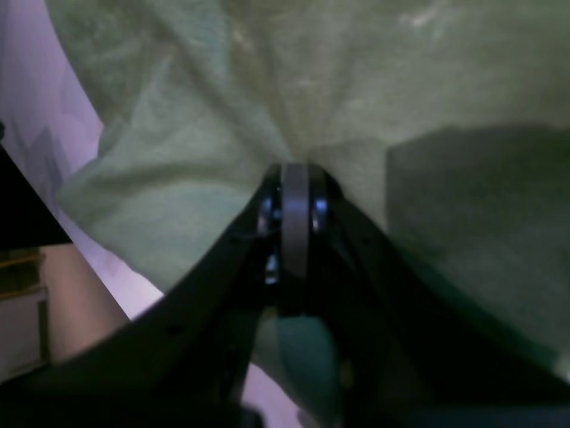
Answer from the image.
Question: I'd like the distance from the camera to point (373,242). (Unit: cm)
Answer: 8.1cm

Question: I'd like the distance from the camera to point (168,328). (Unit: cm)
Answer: 5.8cm

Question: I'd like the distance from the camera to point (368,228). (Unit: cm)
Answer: 8.6cm

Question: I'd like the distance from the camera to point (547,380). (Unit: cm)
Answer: 4.6cm

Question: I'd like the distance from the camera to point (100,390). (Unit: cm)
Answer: 4.6cm

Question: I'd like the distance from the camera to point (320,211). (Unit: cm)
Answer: 9.3cm

